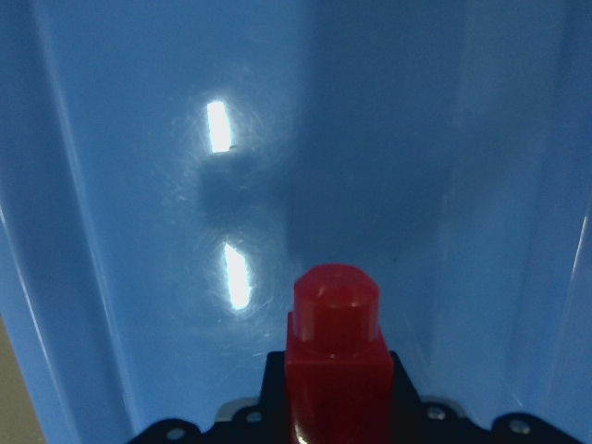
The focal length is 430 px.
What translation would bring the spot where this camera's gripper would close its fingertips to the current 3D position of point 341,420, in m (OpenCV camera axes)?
(0.000, 0.000, -0.036)

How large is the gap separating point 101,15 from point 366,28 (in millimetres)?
94

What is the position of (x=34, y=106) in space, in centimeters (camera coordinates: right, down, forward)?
(-9.5, -4.2, 15.4)

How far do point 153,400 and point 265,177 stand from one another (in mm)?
129

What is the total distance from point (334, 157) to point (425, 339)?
100 millimetres

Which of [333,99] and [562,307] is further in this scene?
[562,307]

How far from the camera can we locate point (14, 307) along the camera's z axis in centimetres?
16.2

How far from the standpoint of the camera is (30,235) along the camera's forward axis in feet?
0.521

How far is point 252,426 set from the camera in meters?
0.107

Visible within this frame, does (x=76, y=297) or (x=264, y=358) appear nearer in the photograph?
(x=76, y=297)

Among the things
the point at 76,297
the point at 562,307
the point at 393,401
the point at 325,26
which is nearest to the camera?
the point at 393,401

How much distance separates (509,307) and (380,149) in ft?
0.326

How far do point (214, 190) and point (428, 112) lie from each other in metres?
0.090

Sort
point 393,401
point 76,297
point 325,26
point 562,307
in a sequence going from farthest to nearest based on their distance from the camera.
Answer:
point 562,307
point 76,297
point 325,26
point 393,401

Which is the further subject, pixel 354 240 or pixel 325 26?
pixel 354 240

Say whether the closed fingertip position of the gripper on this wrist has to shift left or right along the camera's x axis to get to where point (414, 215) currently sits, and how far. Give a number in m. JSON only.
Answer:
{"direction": "right", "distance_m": 0.037}

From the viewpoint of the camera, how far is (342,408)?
124mm

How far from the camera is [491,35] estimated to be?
0.157 metres

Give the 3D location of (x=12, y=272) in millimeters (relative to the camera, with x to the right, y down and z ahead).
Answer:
(-105, 18, 158)

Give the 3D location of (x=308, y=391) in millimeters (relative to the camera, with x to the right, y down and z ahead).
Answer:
(3, 49, 125)

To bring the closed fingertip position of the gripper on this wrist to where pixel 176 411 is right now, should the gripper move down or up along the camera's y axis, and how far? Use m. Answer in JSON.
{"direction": "down", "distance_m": 0.037}

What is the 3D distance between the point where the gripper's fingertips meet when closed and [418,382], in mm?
76

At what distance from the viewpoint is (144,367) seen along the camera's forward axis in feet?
0.676

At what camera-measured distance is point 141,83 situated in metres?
0.159

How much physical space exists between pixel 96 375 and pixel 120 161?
99 mm

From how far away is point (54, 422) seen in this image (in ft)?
0.606

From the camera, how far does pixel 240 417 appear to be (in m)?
0.109
